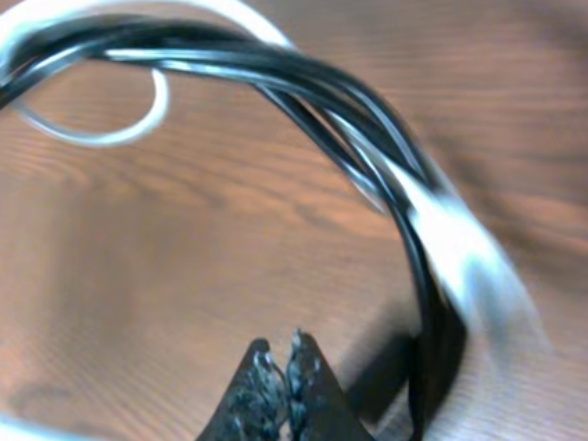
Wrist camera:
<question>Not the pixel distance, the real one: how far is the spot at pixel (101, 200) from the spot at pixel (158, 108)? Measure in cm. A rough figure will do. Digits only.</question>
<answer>10</answer>
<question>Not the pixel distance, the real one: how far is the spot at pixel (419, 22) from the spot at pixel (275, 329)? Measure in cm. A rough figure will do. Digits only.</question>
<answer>21</answer>
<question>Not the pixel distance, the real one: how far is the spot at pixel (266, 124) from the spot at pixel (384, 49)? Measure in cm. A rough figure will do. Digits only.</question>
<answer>10</answer>
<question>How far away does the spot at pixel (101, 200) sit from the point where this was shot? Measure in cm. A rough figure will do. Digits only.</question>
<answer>42</answer>
